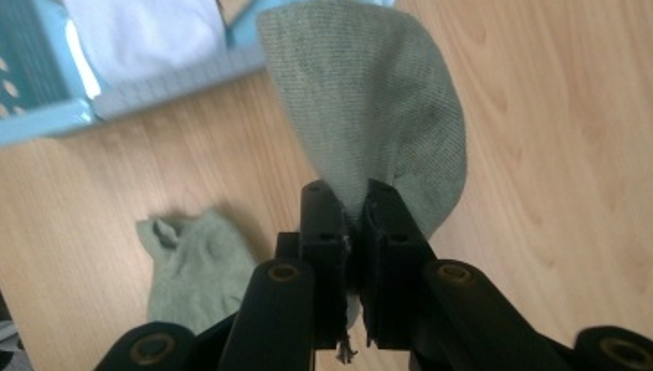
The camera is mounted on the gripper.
Prompt: Not the pixel distance, the real one: how far is pixel (508, 157) from the blue basket at (8, 94)?
Response: That's roughly 313mm.

Prompt: Let me know the depth of the blue basket at (8, 94).
Response: I'd estimate 203mm.

Prompt: How far away from the viewer does pixel (563, 235) sit?
Response: Its depth is about 293mm.

Prompt: What's the camera's distance to pixel (508, 157)?
Response: Approximately 284mm.

